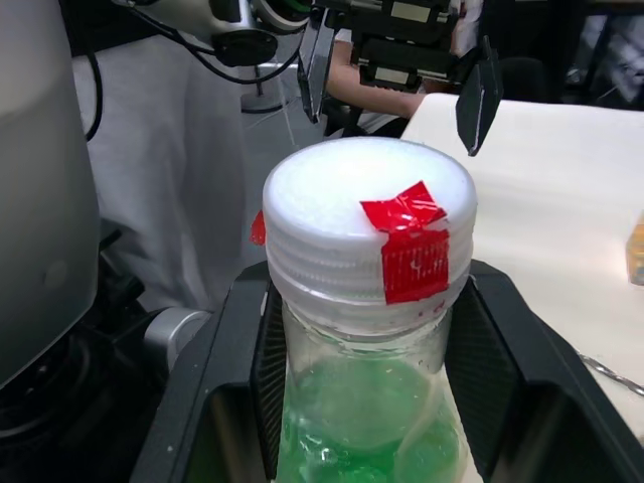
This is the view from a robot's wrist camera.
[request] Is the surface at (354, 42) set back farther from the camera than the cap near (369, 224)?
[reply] Yes.
